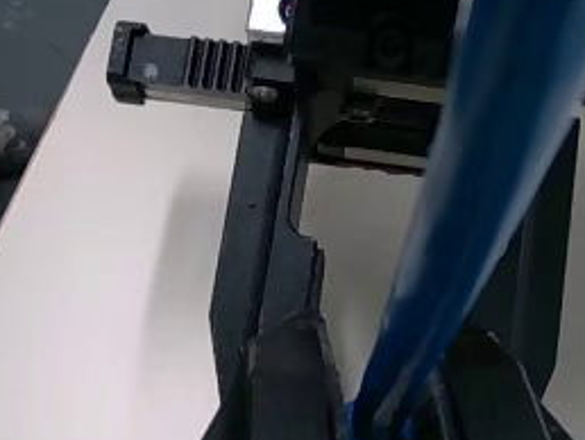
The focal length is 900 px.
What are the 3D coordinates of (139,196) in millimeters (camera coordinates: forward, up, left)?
(200, 5, 35)

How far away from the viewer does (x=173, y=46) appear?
140mm

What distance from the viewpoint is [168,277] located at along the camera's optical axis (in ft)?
0.617

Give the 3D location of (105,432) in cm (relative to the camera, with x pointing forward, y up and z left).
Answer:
(16.6, -4.0, 3.5)

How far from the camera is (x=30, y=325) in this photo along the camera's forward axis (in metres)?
0.180

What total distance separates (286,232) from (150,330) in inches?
2.76

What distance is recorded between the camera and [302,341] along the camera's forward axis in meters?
0.080

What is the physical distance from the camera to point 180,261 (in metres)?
0.190

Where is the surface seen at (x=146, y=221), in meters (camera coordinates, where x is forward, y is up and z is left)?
(0.197, 0.000, 0.032)

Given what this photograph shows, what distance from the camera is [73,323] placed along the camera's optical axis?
181 mm

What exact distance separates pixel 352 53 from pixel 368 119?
15mm

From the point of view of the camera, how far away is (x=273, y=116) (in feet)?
0.412

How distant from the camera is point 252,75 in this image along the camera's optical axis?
0.396 feet

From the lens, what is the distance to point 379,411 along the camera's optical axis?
7.9 cm

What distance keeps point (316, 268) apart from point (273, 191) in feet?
0.039
